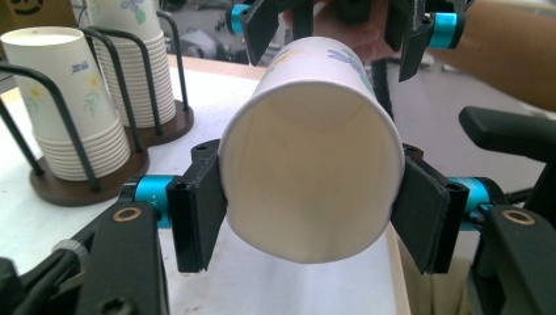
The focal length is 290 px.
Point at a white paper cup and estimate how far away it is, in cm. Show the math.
Position in the image: (311, 151)
Edges: (242, 106), (390, 209)
Size in the image = √((390 - 242)² + (209 - 106)²) = 180 px
Real size ≈ 5.5 cm
Distance from the camera = focal length · real size / size in the image = 290 · 5.5 / 180 = 8.9 cm
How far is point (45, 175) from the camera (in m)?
0.28
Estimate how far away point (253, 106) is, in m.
0.08
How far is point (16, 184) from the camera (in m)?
0.28
